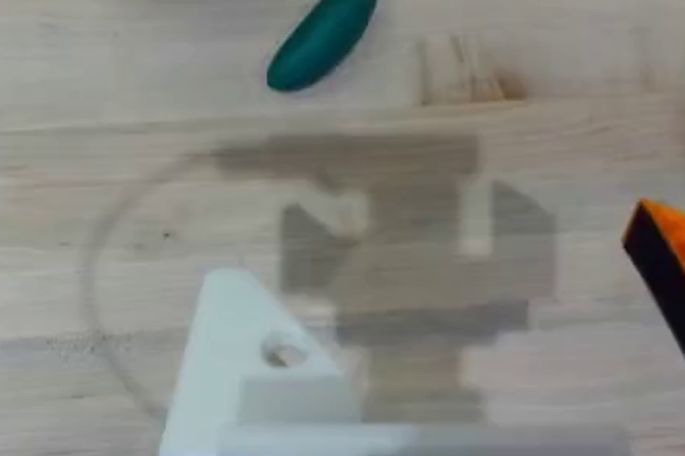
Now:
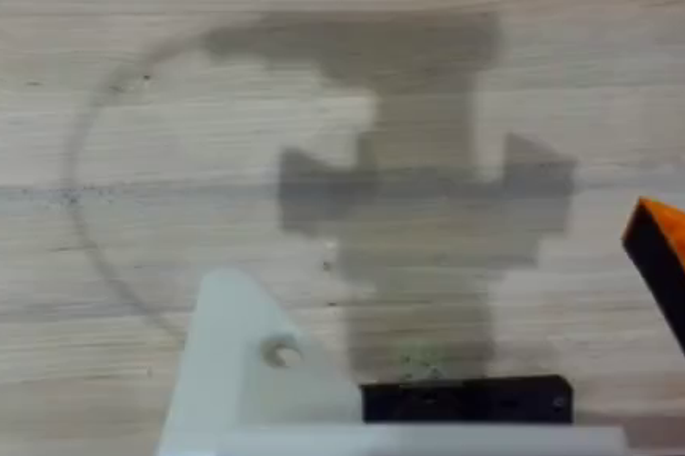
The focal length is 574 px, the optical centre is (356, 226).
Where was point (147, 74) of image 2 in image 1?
[167, 232]
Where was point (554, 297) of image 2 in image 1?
[550, 430]
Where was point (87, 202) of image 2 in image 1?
[105, 350]
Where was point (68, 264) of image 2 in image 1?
[84, 411]
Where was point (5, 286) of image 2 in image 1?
[22, 434]
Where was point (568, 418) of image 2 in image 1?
out of view
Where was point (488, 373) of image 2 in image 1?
out of view
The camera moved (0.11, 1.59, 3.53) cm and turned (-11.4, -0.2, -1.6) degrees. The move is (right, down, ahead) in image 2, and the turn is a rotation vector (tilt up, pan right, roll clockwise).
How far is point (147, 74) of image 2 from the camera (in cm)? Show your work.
In image 1: (167, 232)
Lens distortion: small
Corrected for the turn = (167, 232) rotated by (11.4, 0.2, 1.6) degrees = (167, 111)
Shift in y = 111 - 74 = 37 px
Pixels from centre = 111 - 226 = -115 px
Depth = (focal length * move down - pixels from centre * move ahead) / shift = (574 * 1.59 - (-115) * 3.53) / 37 = (912.66 - (-405.95)) / 37 = 1318.61 / 37 = 35.6 cm
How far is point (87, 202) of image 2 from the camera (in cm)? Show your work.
In image 1: (105, 350)
Lens distortion: small
Corrected for the turn = (105, 350) rotated by (11.4, 0.2, 1.6) degrees = (111, 227)
Shift in y = 227 - 202 = 25 px
Pixels from centre = 227 - 226 = 1 px
Depth = (focal length * move down - pixels from centre * move ahead) / shift = (574 * 1.59 - 1 * 3.53) / 25 = (912.66 - 3.53) / 25 = 909.13 / 25 = 36.4 cm
